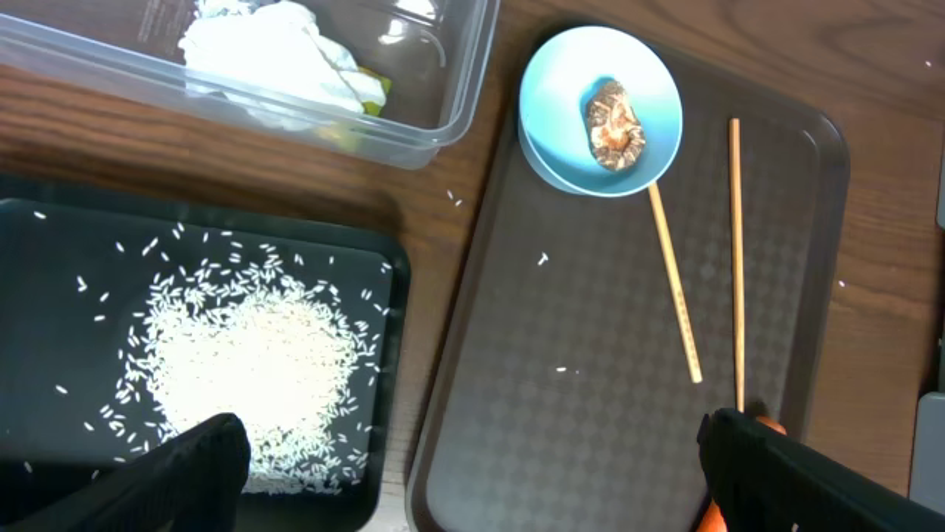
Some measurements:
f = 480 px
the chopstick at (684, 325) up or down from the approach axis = down
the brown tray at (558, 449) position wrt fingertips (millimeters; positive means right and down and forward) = (+61, +203, +186)
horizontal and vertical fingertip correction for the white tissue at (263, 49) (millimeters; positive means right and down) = (-126, -64)
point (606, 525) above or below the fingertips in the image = below
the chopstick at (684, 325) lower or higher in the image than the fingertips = higher
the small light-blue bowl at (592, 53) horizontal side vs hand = right
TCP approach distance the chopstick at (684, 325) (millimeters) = 250
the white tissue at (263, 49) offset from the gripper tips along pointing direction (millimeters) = 240
